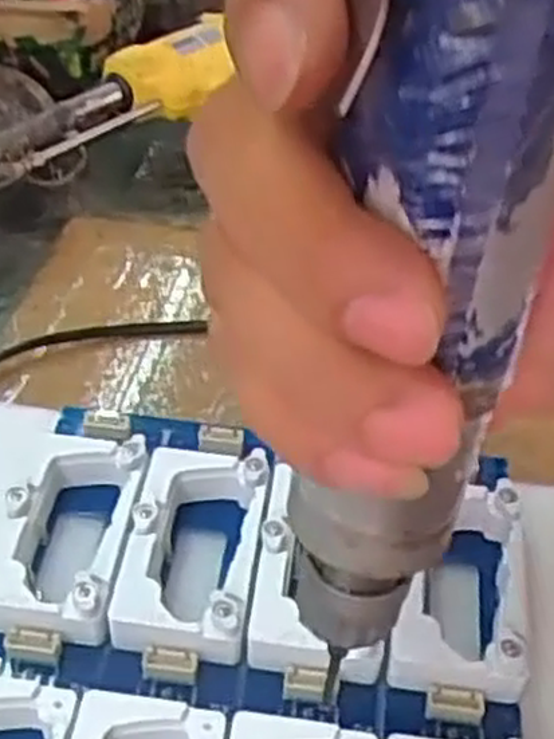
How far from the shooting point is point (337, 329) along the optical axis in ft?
0.519

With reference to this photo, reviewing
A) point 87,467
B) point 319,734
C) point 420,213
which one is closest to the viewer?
point 420,213

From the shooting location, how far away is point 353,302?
15.3 cm

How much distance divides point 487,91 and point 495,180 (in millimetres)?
14

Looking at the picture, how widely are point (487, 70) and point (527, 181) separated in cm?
2.0

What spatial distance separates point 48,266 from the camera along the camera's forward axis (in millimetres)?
448

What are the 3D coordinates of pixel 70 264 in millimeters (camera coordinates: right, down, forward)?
(-94, -47, 449)

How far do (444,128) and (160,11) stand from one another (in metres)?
0.516

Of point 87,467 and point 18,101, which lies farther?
point 18,101

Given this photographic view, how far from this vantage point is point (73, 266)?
17.64 inches

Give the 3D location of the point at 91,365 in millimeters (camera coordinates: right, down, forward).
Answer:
(-76, -1, 405)

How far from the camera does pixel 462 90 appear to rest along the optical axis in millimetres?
143

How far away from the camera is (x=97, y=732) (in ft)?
0.839

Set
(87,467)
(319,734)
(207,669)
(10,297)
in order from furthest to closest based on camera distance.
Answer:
(10,297) > (87,467) > (207,669) > (319,734)

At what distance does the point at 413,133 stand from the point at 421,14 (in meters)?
0.017

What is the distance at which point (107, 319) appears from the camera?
0.417 m

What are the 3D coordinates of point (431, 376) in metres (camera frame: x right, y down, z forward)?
(0.025, 0.001, 0.160)

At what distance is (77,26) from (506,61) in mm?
405

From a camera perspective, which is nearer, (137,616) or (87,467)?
(137,616)

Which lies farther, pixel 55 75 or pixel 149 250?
pixel 55 75

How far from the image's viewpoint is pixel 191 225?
471 mm

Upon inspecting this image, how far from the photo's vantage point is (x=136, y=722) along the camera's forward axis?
0.259 m

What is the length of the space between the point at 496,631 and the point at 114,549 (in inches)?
4.56
